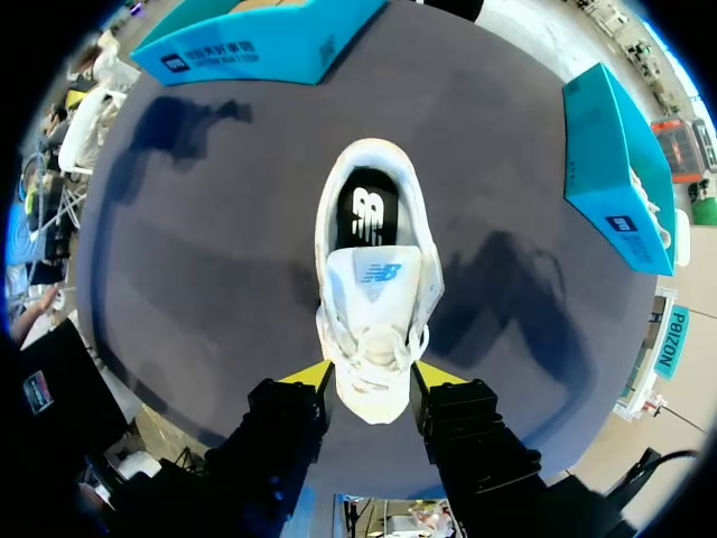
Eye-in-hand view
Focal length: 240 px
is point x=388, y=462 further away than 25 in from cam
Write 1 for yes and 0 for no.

0

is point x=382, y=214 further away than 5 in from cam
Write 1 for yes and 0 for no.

1

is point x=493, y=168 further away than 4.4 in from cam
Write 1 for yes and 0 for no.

1

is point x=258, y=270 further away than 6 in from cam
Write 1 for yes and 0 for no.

1

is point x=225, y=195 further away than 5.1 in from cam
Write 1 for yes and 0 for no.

1

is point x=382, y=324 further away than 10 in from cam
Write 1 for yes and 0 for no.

0

